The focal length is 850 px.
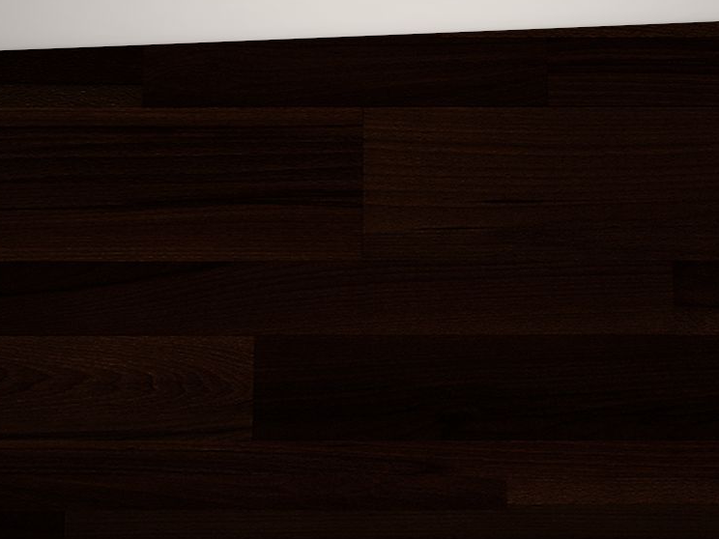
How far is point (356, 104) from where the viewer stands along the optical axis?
474 mm

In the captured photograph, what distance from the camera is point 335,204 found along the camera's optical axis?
48cm

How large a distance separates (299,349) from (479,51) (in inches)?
7.6

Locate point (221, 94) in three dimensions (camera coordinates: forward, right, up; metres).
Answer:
(0.48, -0.08, 0.10)

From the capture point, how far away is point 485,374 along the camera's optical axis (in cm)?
48

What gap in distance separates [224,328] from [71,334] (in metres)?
0.08

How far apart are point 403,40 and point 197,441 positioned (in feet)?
0.81

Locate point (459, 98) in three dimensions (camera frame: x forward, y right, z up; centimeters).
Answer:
(47, 6, 10)

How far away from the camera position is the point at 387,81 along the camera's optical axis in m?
0.47

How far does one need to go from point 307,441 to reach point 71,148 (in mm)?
210

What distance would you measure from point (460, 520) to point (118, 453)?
188 mm

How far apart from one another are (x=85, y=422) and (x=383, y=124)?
0.23m

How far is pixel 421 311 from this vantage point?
0.48 metres

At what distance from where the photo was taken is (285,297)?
48 cm

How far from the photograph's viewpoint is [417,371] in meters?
0.48

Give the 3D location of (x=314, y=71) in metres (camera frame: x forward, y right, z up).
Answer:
(0.48, -0.03, 0.11)

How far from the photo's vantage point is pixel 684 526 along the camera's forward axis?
47 cm

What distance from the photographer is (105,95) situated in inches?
18.9
